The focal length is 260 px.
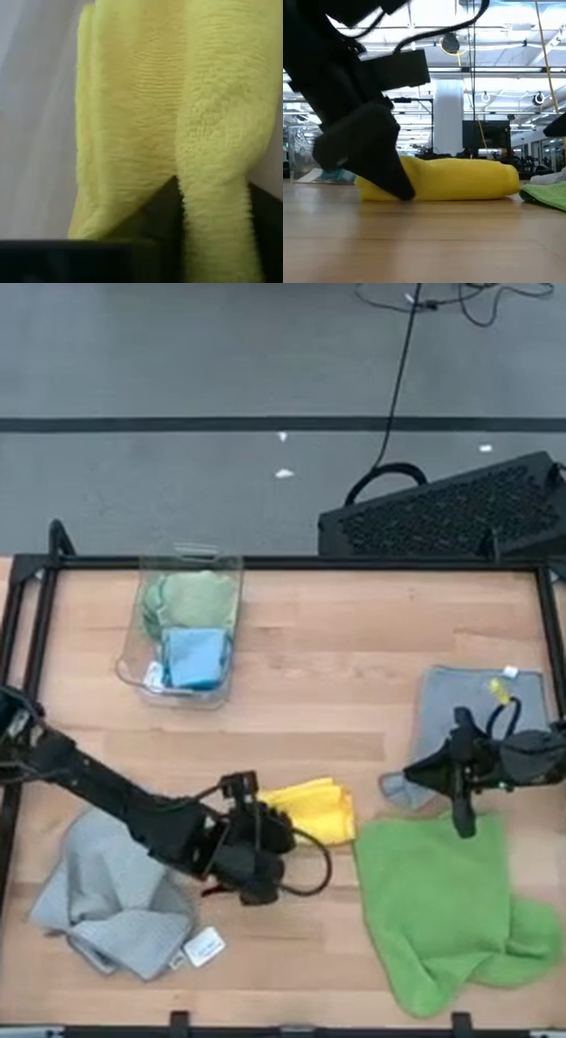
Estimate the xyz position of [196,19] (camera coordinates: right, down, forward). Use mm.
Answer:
(22, -48, 97)

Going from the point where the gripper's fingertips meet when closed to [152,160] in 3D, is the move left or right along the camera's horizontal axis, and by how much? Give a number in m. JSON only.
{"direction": "left", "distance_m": 0.024}

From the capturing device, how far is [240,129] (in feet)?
0.270

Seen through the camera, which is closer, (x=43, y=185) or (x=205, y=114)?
(x=205, y=114)

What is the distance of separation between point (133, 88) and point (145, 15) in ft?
0.112

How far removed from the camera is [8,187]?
0.501ft

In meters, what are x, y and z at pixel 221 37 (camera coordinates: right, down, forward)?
(0.029, -0.038, 0.089)

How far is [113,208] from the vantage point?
95 mm

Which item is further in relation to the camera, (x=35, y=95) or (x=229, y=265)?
(x=35, y=95)

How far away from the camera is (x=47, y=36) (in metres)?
0.168

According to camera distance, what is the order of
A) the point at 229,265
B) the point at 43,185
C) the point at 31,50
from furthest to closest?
the point at 31,50, the point at 43,185, the point at 229,265

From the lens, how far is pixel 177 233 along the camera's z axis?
76 mm

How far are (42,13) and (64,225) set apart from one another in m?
0.133

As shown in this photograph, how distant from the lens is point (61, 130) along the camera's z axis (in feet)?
0.479

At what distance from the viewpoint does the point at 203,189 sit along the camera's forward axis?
8.1cm

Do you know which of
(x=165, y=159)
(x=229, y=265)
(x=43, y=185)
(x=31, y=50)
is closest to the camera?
(x=229, y=265)

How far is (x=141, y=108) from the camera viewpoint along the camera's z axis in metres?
0.104

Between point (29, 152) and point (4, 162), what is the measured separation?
1.8 centimetres

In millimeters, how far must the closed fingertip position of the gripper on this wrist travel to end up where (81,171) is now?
54

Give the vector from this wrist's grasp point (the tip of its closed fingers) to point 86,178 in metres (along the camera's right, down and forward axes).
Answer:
(-0.050, -0.005, 0.002)

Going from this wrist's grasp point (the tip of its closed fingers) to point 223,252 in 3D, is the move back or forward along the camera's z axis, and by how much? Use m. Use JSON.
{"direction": "back", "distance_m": 0.029}

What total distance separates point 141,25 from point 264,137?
0.071m

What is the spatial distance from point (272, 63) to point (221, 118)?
0.029m

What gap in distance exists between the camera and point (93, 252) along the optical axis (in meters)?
0.037

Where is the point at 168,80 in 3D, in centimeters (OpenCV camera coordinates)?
(1.1, -2.5, 10.3)

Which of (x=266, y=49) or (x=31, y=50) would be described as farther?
(x=31, y=50)

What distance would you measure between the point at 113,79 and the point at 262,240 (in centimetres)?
8.2
